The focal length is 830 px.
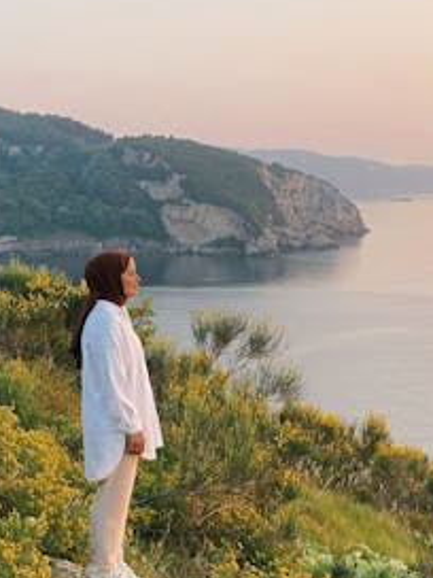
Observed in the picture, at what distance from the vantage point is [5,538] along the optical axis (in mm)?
4806

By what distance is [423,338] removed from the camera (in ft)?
202

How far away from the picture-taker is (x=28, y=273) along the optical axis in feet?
45.0

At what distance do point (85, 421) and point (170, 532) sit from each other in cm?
288

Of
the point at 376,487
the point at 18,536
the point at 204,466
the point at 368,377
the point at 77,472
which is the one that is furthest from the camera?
the point at 368,377

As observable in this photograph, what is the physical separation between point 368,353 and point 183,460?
4806 centimetres

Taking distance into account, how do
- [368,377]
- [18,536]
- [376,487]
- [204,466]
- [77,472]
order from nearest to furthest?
[18,536] → [77,472] → [204,466] → [376,487] → [368,377]

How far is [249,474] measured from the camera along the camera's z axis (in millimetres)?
9036

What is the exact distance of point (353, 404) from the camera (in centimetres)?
4378

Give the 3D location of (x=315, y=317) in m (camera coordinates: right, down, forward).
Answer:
(8.03, 2.40, 69.74)

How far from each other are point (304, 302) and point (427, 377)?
92.4 ft

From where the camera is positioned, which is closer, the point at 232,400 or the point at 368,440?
the point at 232,400

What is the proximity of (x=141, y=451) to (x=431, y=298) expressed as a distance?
3090 inches

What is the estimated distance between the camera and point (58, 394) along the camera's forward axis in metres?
10.8

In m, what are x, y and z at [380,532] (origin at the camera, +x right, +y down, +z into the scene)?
(2.54, 3.81, 13.43)

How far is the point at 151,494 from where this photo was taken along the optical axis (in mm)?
8181

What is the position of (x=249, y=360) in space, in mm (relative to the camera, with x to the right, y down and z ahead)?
(527, 1212, 14172)

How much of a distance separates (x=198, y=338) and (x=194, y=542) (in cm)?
616

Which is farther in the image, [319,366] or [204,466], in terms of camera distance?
[319,366]

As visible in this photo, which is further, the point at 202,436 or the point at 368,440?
the point at 368,440

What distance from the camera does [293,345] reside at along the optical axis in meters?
57.6

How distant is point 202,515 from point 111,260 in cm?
360

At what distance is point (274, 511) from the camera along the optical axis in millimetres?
9374
